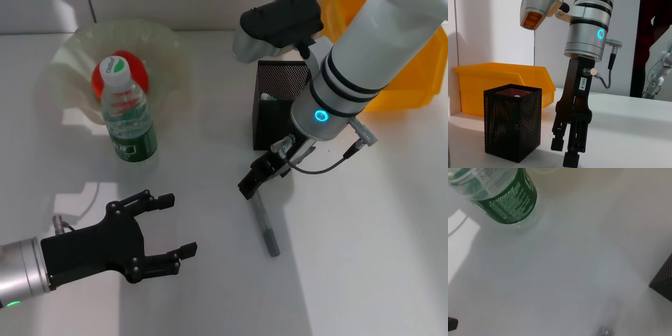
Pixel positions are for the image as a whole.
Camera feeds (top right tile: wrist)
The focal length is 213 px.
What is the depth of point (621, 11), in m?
0.78
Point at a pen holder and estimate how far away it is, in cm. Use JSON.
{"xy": [512, 126], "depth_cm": 33.4}
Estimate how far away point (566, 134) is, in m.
0.46
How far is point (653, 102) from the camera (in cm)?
71.4
